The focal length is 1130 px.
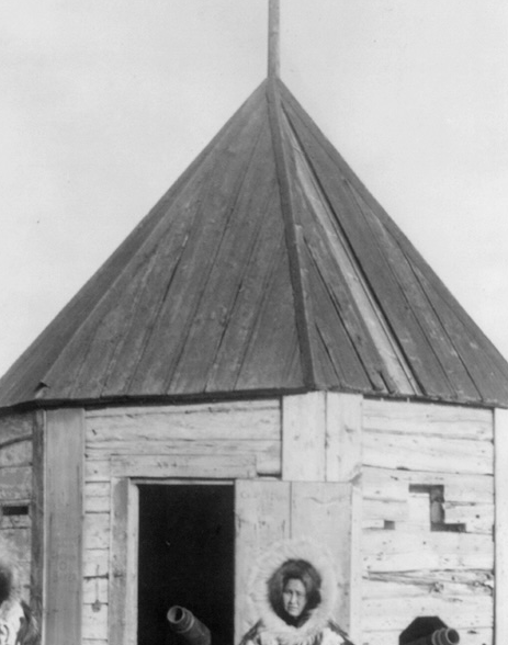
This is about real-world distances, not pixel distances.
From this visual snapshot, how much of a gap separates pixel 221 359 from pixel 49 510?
79.3 inches

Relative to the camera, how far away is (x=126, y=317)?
1042 cm

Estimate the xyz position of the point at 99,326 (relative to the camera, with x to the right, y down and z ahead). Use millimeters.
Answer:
(-1430, 36, 10448)

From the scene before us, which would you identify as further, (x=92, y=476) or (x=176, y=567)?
(x=176, y=567)

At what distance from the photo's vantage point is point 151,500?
13.6 m

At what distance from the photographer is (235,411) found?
9.23 m

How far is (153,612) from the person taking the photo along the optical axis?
13.2m

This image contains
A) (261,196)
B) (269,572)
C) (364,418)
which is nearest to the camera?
(269,572)

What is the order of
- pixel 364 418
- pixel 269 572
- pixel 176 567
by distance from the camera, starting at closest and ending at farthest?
pixel 269 572 < pixel 364 418 < pixel 176 567

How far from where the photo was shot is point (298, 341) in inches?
365

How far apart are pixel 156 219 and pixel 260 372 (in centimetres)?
331

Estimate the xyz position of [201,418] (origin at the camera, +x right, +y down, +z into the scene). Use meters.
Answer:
(-0.44, 0.79, 9.32)

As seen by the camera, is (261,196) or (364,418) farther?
(261,196)

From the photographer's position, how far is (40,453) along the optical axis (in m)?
9.94

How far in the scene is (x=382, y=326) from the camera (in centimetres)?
1008

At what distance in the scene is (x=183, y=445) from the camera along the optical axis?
9.34 metres

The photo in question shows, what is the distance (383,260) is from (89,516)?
3878 millimetres

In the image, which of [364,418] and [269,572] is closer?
[269,572]

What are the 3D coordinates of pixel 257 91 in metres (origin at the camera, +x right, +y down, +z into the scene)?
(0.04, -2.63, 12.99)

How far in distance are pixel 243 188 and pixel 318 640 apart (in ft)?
17.4

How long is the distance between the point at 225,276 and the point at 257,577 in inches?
137

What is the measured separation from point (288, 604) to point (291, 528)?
4.22 feet

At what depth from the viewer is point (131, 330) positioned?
33.4 ft
